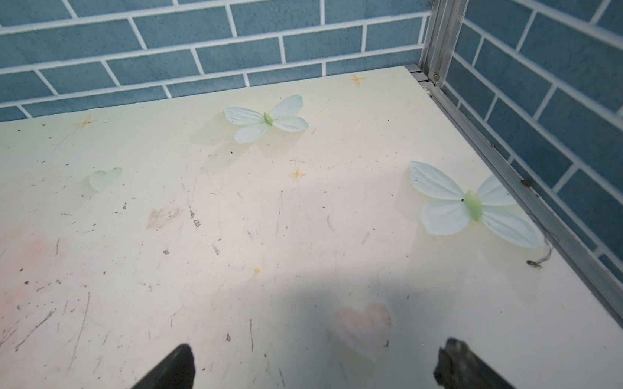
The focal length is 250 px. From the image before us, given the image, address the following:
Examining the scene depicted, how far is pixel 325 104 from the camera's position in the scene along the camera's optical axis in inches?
13.40

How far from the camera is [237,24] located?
0.364 metres

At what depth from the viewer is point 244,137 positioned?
1.000 ft

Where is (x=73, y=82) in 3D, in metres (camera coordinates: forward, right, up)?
(0.382, -0.349, 0.153)

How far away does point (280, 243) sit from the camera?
0.206m

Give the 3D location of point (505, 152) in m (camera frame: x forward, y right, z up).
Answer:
(0.324, 0.249, 0.050)

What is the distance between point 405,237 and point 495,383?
0.140 metres

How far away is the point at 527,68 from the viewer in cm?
29.0

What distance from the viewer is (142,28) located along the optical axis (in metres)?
0.352

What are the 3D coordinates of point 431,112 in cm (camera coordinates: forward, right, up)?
(31.5, 14.8, 9.4)

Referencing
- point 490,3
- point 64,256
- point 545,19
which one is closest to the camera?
point 64,256

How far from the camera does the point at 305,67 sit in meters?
0.415

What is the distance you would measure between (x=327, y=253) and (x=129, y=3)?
38.7cm

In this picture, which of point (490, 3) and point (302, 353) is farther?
point (490, 3)

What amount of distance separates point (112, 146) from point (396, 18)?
16.58 inches

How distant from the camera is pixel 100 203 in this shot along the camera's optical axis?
250mm

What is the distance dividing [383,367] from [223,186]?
0.654ft

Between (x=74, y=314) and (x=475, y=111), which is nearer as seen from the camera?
(x=74, y=314)

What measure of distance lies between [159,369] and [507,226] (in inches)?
9.64

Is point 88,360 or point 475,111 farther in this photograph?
point 475,111

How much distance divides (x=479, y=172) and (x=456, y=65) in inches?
9.04

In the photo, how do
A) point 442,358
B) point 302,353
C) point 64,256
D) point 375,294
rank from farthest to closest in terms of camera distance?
1. point 64,256
2. point 375,294
3. point 302,353
4. point 442,358

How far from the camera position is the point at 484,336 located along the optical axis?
0.153m
